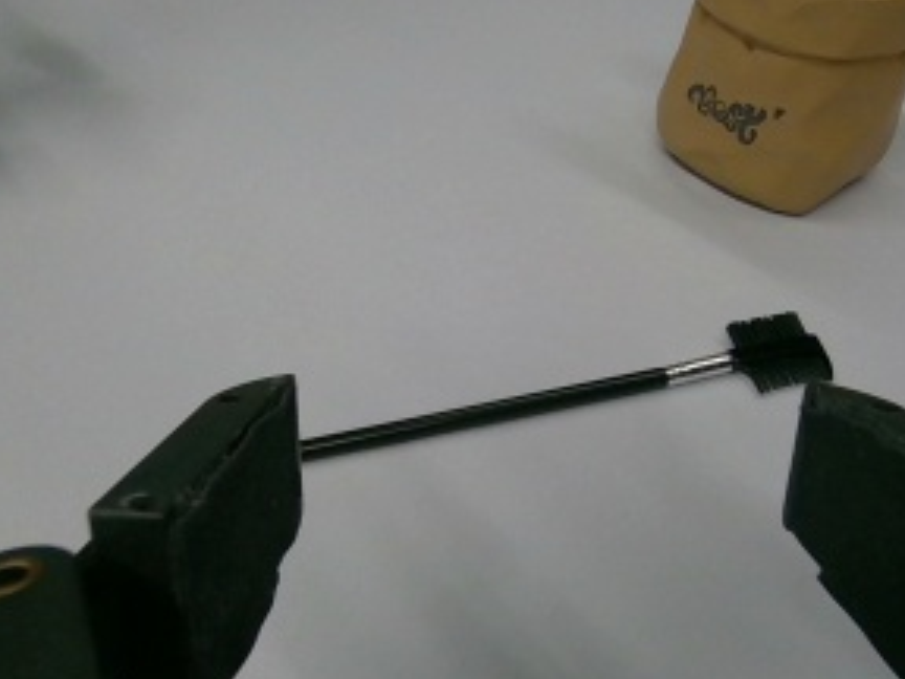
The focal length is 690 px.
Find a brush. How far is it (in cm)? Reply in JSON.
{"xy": [774, 356], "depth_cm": 20.3}
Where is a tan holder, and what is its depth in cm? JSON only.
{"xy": [799, 58], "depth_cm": 21.0}
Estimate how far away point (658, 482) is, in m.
0.180
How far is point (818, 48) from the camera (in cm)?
20.4
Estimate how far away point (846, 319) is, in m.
0.213
